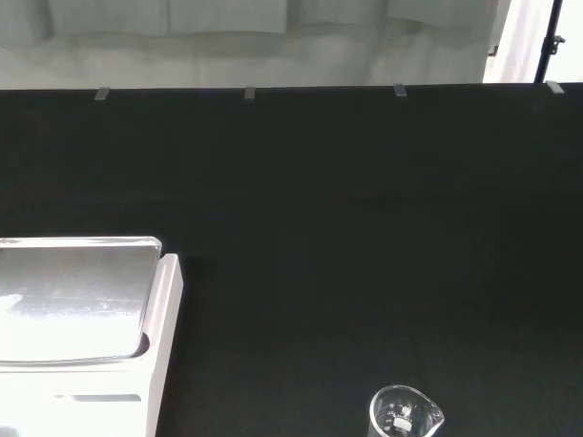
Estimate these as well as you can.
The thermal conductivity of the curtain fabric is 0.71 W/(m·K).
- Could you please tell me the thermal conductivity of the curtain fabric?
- The thermal conductivity of the curtain fabric is 0.71 W/(m·K).
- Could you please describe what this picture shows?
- A black-covered surface holds a white device with a shiny metal plate at the left and a clear glass beaker near the bottom, with pale grey curtains behind.
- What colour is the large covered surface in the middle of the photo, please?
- Black
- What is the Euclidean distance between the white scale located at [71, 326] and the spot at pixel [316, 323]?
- approx. 249 millimeters
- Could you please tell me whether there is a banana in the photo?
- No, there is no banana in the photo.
